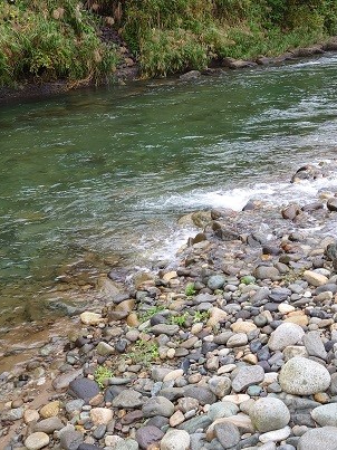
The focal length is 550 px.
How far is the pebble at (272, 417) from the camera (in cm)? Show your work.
Opposite edges: (248, 414), (290, 414)
Actual span ≈ 20.8 cm
Span in pixels = 290 - 248 = 42 px
Distance = focal length · actual span / span in pixels = 550 · 20.8 / 42 = 272.4 cm
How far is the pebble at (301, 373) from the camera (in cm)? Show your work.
Opposite edges: (278, 376), (331, 376)
Actual span ≈ 28.4 cm
Span in pixels = 331 - 278 = 53 px
Distance = focal length · actual span / span in pixels = 550 · 28.4 / 53 = 294.7 cm
